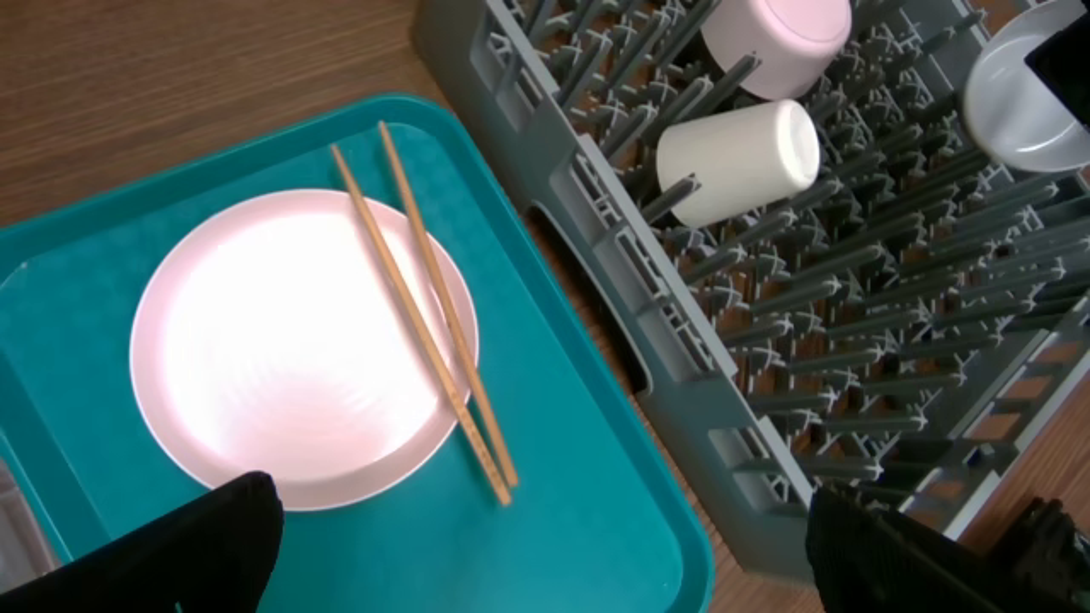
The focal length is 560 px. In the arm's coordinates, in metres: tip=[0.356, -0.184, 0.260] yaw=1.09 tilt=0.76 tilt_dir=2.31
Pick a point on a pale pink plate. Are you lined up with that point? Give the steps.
Pale pink plate: pixel (285, 389)
Going straight down, the gripper lands at: (411, 463)
Error right in the picture ≈ -0.073 m
Error up in the picture ≈ 0.041 m
Picture right, in the arm's axes = (cos(yaw), sin(yaw)) = (cos(1.09), sin(1.09)) = (0.462, 0.887)
Picture up, in the arm's axes = (-sin(yaw), cos(yaw)) = (-0.887, 0.462)
Move = error right · picture right + error up · picture up = -0.073 · (0.462, 0.887) + 0.041 · (-0.887, 0.462) = (-0.070, -0.046) m
Target = tip + move = (0.356, -0.184) + (-0.070, -0.046) = (0.286, -0.230) m
Distance to move = √((-0.070)² + (-0.046)²) = 0.084 m
Lined up (within 0.02 m)? 0.084 ≥ 0.02, so no
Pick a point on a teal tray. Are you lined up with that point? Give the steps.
Teal tray: pixel (596, 547)
Going straight down, the gripper lands at: (411, 463)
Error right in the picture ≈ 0.124 m
Error up in the picture ≈ -0.054 m
Picture right, in the arm's axes = (cos(yaw), sin(yaw)) = (cos(1.09), sin(1.09)) = (0.462, 0.887)
Picture up, in the arm's axes = (-sin(yaw), cos(yaw)) = (-0.887, 0.462)
Move = error right · picture right + error up · picture up = 0.124 · (0.462, 0.887) + (-0.054) · (-0.887, 0.462) = (0.105, 0.085) m
Target = tip + move = (0.356, -0.184) + (0.105, 0.085) = (0.461, -0.099) m
Distance to move = √(0.105² + 0.085²) = 0.135 m
Lined up (within 0.02 m)? 0.135 ≥ 0.02, so no
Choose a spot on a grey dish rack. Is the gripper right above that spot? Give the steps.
Grey dish rack: pixel (854, 324)
Going straight down, the gripper lands at: (411, 463)
Error right in the picture ≈ 0.329 m
Error up in the picture ≈ 0.105 m
Picture right, in the arm's axes = (cos(yaw), sin(yaw)) = (cos(1.09), sin(1.09)) = (0.462, 0.887)
Picture up, in the arm's axes = (-sin(yaw), cos(yaw)) = (-0.887, 0.462)
Move = error right · picture right + error up · picture up = 0.329 · (0.462, 0.887) + 0.105 · (-0.887, 0.462) = (0.059, 0.340) m
Target = tip + move = (0.356, -0.184) + (0.059, 0.340) = (0.415, 0.156) m
Distance to move = √(0.059² + 0.340²) = 0.345 m
Lined up (within 0.02 m)? 0.345 ≥ 0.02, so no
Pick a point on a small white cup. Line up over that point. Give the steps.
Small white cup: pixel (751, 150)
Going straight down, the gripper lands at: (411, 463)
Error right in the picture ≈ 0.182 m
Error up in the picture ≈ 0.186 m
Picture right, in the arm's axes = (cos(yaw), sin(yaw)) = (cos(1.09), sin(1.09)) = (0.462, 0.887)
Picture up, in the arm's axes = (-sin(yaw), cos(yaw)) = (-0.887, 0.462)
Move = error right · picture right + error up · picture up = 0.182 · (0.462, 0.887) + 0.186 · (-0.887, 0.462) = (-0.081, 0.247) m
Target = tip + move = (0.356, -0.184) + (-0.081, 0.247) = (0.275, 0.063) m
Distance to move = √((-0.081)² + 0.247²) = 0.260 m
Lined up to begin with (within 0.02 m)? 0.260 ≥ 0.02, so no
